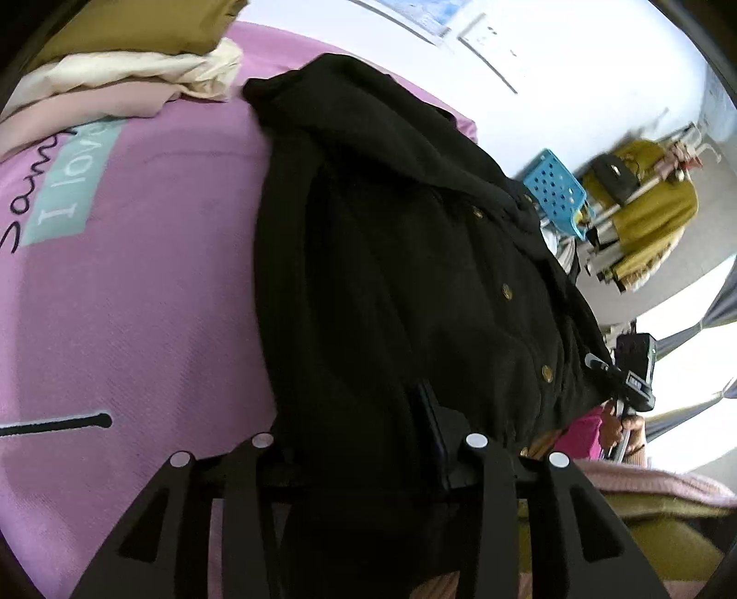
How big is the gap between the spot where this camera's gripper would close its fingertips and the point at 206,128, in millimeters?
218

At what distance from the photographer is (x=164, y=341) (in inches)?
4.00

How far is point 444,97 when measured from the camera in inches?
16.42

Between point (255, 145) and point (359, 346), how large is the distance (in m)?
0.174

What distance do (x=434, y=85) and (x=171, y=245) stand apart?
524 millimetres

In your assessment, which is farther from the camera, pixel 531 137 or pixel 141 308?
pixel 531 137

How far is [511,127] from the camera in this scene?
543 mm

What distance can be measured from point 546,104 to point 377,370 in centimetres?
80.4

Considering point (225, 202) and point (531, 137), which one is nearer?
point (225, 202)

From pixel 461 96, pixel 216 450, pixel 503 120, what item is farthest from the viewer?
pixel 503 120

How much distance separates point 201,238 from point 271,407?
9.5 centimetres

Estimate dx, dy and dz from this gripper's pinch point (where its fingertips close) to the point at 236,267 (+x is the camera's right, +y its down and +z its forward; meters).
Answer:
(-0.069, -0.060, 0.005)

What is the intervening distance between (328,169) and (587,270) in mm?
1218

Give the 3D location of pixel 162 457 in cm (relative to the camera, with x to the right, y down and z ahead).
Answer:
(-8.4, 5.8, 8.2)

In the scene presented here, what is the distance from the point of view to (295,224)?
13.8 centimetres

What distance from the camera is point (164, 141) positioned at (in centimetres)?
13.0

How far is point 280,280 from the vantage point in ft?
0.422

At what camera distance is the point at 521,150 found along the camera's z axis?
64.7 centimetres

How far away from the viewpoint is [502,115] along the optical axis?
49.2 cm

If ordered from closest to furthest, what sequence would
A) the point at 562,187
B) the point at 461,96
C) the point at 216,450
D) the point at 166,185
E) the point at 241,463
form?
the point at 241,463, the point at 216,450, the point at 166,185, the point at 461,96, the point at 562,187

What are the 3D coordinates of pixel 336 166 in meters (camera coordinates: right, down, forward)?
(-0.021, -0.100, 0.169)

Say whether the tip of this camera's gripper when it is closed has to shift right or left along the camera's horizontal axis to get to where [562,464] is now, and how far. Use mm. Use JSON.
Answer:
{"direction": "right", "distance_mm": 57}

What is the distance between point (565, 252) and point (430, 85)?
912 millimetres

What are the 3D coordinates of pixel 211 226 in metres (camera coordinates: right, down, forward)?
(-0.088, -0.050, 0.134)

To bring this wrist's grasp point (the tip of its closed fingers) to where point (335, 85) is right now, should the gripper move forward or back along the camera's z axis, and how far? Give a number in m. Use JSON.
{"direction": "forward", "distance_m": 0.034}

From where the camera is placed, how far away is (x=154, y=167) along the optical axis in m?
0.121

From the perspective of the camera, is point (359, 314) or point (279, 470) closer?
point (279, 470)
